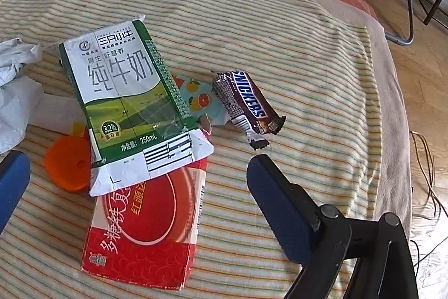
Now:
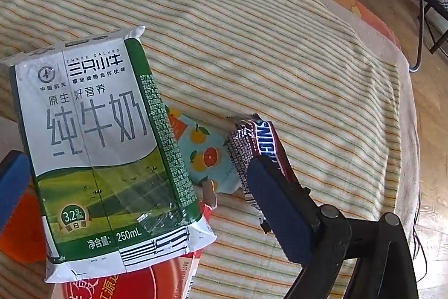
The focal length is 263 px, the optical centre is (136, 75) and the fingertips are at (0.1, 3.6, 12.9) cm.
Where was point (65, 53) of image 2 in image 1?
[95, 33]
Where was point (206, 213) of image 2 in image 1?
[205, 134]
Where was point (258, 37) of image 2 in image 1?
[233, 19]
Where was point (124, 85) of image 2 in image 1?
[135, 47]
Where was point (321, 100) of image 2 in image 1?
[290, 58]
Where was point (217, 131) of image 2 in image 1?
[206, 83]
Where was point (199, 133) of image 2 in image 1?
[193, 84]
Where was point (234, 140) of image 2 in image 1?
[217, 83]
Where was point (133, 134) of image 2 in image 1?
[144, 75]
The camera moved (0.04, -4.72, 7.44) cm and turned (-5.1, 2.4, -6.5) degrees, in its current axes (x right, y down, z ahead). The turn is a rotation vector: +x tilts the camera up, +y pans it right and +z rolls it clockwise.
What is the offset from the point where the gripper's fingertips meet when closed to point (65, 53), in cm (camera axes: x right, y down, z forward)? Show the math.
In image 1: (95, 33)
Lens distortion: small
Without the rotation = (95, 33) rotated by (5.1, -2.4, 6.5) degrees = (89, 3)
Parallax in y = 3 - 53 = -50 px
Pixels from centre = 3 - 75 = -72 px
Depth = (focal length · move down - pixels from centre · move ahead) / parallax = (263 · (-4.72) - (-72) · 7.44) / (-50) = (-1241.36 - (-535.68)) / (-50) = -705.68 / (-50) = 14.1 cm
Right of the camera ≈ -4.0 cm
Down from the camera ≈ -1.2 cm
From the fingertips = (right, down, depth) - fingertips = (-4.0, -1.2, 14.1) - (0.1, 3.6, 12.9) = (-4.1, -4.8, 1.2) cm
Would the fingertips close on that exact spot? no
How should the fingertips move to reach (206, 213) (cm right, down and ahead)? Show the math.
In image 1: (205, 134)
Lens distortion: too large to triangulate
Estimated depth ≈ 14.3 cm
Right of the camera ≈ 4.4 cm
Down from the camera ≈ 8.5 cm
From the fingertips = (right, down, depth) - fingertips = (4.4, 8.5, 14.3) - (0.1, 3.6, 12.9) = (4.3, 4.9, 1.4) cm
Would the fingertips close on that exact spot? no
